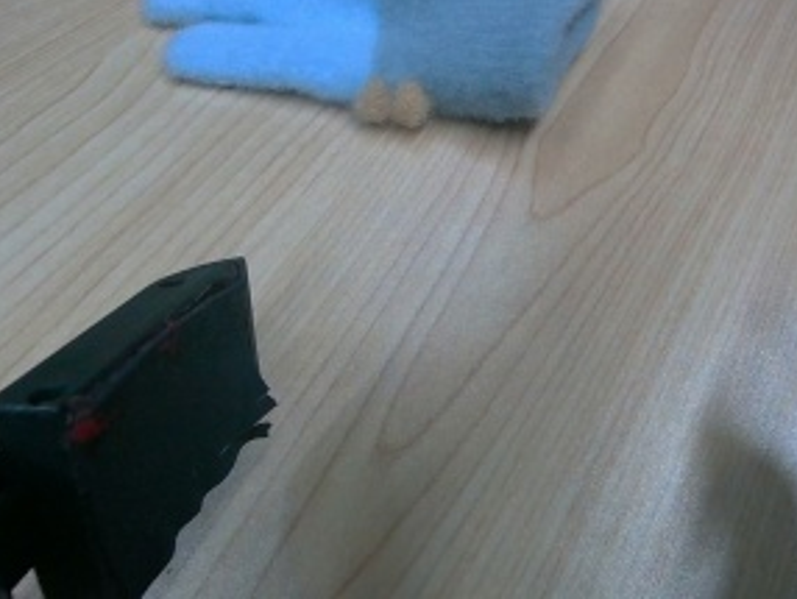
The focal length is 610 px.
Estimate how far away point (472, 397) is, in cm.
11.0
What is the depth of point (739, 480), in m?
0.101
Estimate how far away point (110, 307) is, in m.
0.122
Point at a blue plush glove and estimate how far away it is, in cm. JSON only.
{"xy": [411, 23], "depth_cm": 14.7}
